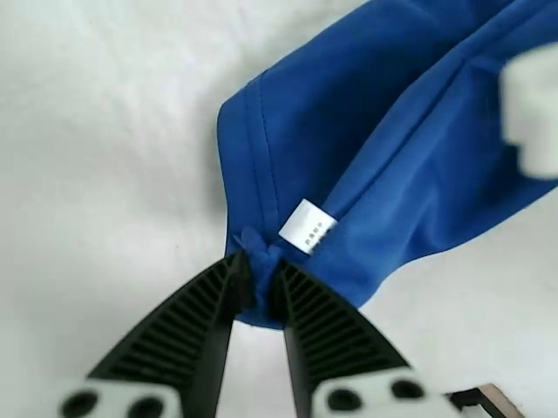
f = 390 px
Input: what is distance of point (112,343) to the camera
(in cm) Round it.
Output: 22 centimeters
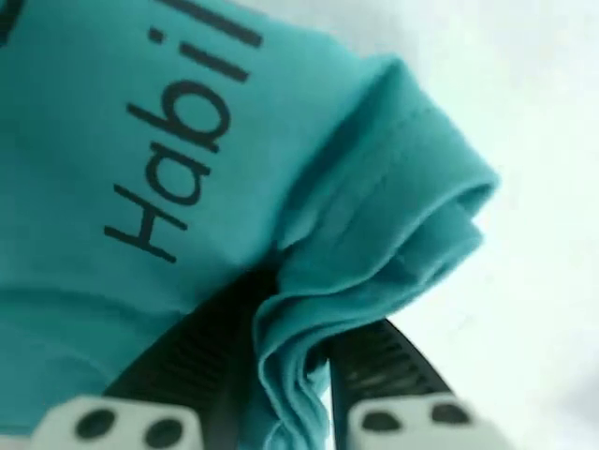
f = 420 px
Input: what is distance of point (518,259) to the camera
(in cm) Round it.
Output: 12 centimeters
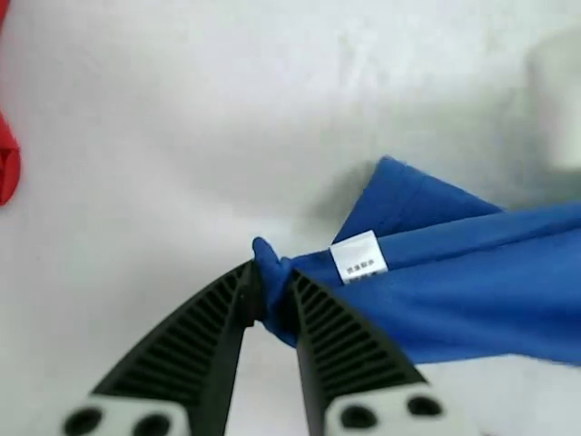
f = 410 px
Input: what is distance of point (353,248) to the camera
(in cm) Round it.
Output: 15 centimeters
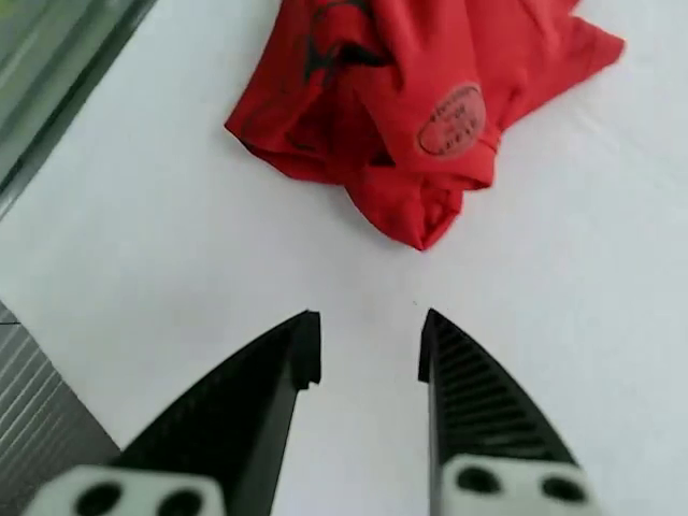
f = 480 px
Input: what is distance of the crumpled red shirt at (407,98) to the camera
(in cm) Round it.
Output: 18 centimeters
